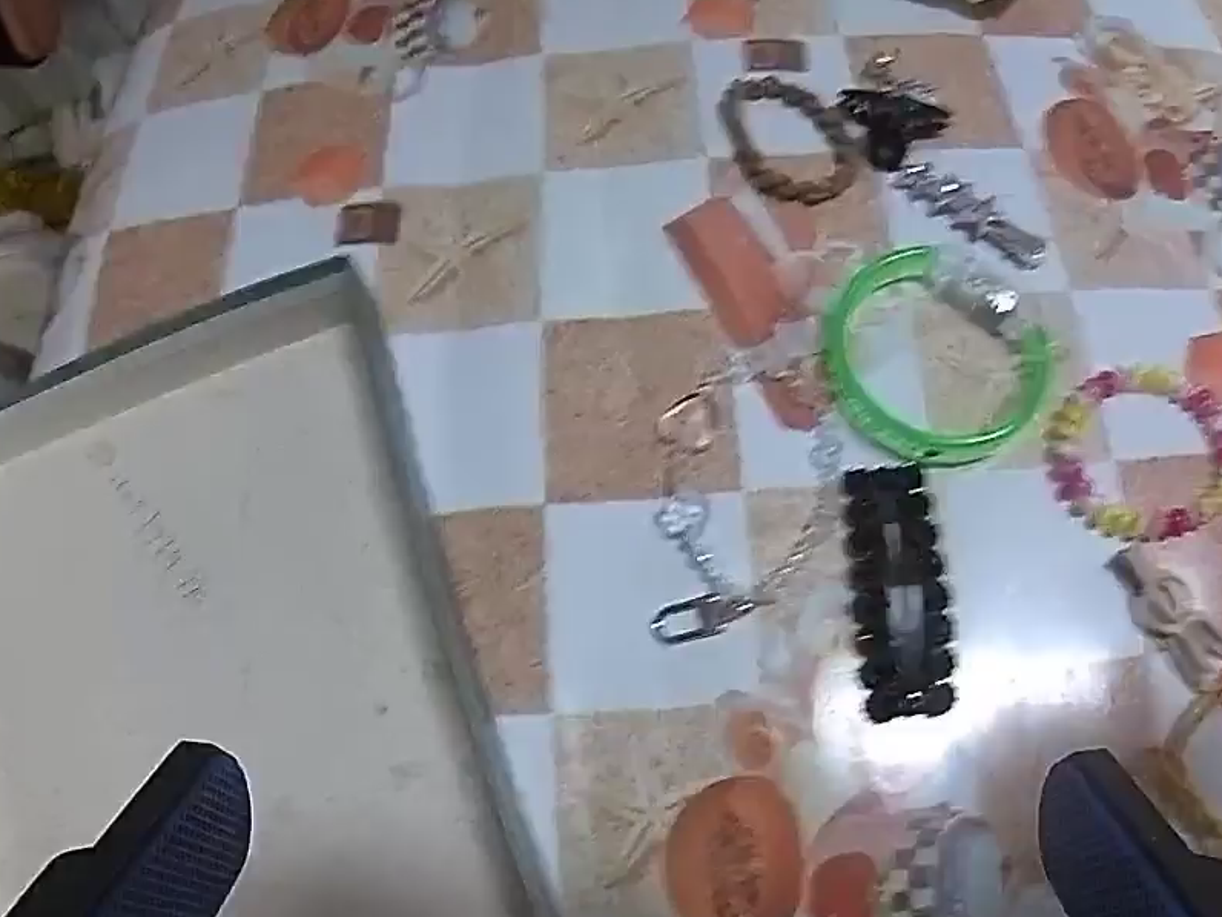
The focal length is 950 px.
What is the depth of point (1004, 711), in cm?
27.2
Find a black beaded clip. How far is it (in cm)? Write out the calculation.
Pixel: (888, 521)
Edge pixels: (882, 468), (915, 714)
Span in pixels = sqrt((915 - 882)^2 + (714 - 468)^2) = 248 px
Physical span: about 7.9 cm
Depth = focal length * physical span / span in pixels = 950 * 7.9 / 248 = 30.3 cm
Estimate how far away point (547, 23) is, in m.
0.380
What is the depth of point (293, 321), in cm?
31.3
